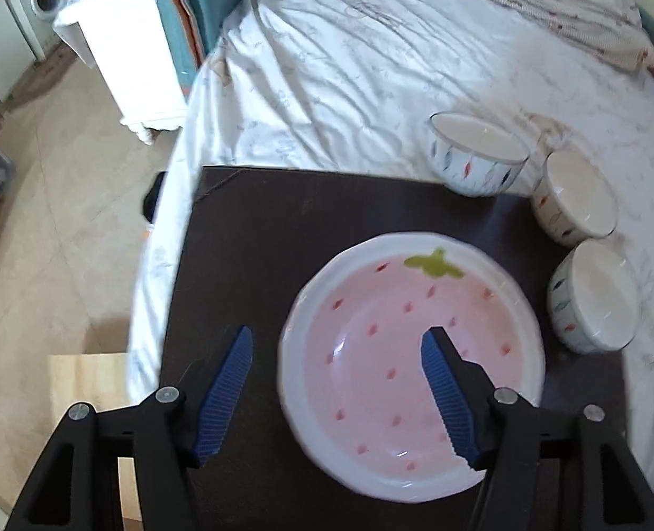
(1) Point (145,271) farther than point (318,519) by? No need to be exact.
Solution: ~85 mm
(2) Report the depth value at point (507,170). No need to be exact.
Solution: ~263 mm
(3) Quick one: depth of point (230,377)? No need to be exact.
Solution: ~96 mm
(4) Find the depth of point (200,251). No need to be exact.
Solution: ~284 mm
